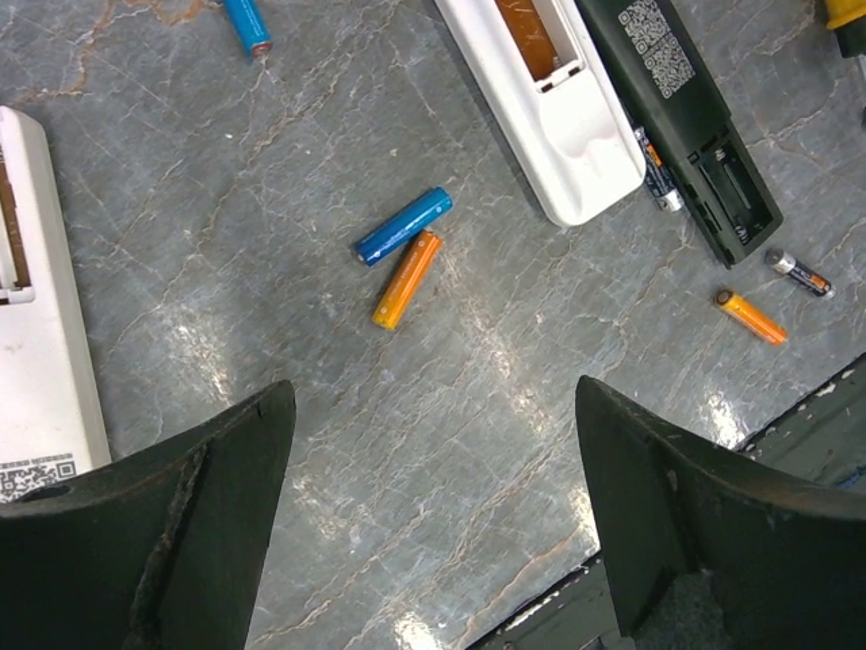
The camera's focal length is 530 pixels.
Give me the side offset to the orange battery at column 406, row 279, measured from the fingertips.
left 0.4 inches
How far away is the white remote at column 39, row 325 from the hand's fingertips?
~5.2 inches
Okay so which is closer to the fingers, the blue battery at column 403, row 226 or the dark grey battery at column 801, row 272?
the blue battery
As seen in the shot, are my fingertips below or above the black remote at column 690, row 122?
below
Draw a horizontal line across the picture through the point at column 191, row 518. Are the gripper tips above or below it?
above
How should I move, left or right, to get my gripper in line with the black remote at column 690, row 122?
right
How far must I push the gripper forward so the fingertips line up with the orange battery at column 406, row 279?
~2.8 inches
